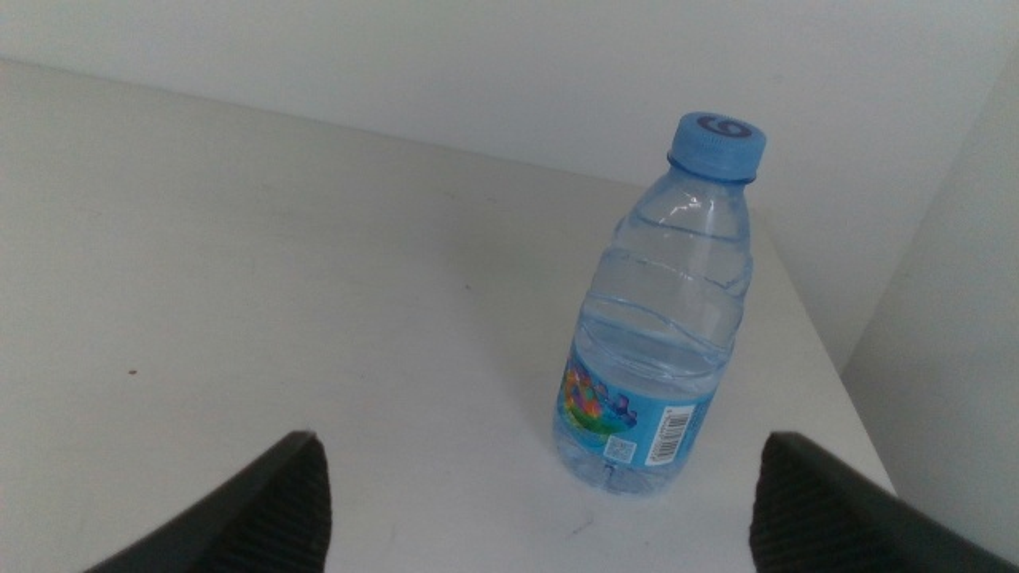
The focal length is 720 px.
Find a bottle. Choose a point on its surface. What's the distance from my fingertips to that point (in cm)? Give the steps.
Where the fingertips would meet: at (549, 476), depth: about 11.9 cm
Bottle: at (659, 319), depth: about 26.6 cm
Forward = object depth - fingertip depth = 26.6 - 11.9 = 14.7 cm
Right of the fingertips: about 4.9 cm
Down from the fingertips: about -1.9 cm
Straight-line distance = sqrt(forward^2 + right^2 + down^2) = sqrt(14.7^2 + 4.9^2 + (-1.9)^2) = 15.6 cm
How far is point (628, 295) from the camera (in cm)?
27.0
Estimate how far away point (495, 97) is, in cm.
60.1
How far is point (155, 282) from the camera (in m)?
0.385
